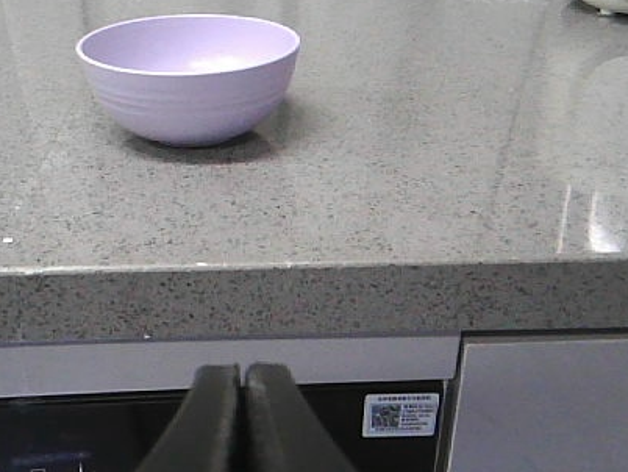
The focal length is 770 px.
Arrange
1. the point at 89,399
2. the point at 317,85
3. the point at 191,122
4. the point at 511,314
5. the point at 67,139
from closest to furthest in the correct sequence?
the point at 511,314, the point at 89,399, the point at 191,122, the point at 67,139, the point at 317,85

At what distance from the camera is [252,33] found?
0.51m

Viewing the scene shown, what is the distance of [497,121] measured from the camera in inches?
20.52

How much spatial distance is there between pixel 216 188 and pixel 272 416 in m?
0.33

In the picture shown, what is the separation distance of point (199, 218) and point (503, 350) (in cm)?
17.1

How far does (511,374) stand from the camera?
42.0 cm

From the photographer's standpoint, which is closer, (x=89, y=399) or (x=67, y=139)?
(x=89, y=399)

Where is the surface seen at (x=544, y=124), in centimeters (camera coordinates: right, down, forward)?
(14.7, -7.2, 51.7)

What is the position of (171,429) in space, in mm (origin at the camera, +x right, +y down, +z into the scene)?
(-17, 24, 94)

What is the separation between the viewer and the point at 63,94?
557 mm

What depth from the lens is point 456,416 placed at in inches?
17.08

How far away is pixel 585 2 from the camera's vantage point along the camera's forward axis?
0.82m

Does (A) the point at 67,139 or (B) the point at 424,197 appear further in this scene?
(A) the point at 67,139

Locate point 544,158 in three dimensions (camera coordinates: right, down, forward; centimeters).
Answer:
(13.3, -4.5, 46.8)

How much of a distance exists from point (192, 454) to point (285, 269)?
26.8cm

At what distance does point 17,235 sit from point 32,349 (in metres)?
0.06

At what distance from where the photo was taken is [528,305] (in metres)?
0.38

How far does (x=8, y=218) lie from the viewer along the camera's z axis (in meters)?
0.39

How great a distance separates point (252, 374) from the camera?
11.5 cm

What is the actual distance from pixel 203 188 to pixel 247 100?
0.185ft

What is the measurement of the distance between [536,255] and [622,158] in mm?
137

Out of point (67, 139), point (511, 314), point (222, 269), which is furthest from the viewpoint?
point (67, 139)

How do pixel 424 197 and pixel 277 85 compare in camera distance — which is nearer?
pixel 424 197
